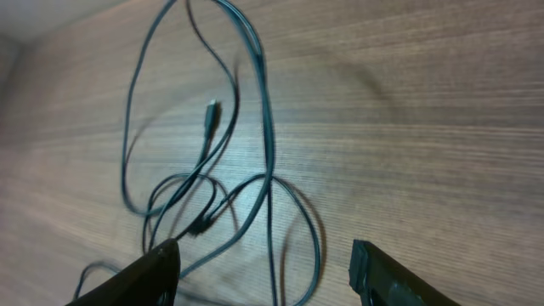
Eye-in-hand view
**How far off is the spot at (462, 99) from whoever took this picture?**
178 millimeters

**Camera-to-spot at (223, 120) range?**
274 millimeters

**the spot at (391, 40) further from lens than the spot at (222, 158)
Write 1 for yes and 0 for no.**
0

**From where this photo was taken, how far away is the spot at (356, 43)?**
228 millimeters

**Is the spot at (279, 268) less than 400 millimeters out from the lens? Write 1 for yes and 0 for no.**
1

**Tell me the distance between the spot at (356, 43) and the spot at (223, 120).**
140 millimeters

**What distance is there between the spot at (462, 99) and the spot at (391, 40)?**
71 millimeters

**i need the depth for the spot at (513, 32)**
176 millimeters

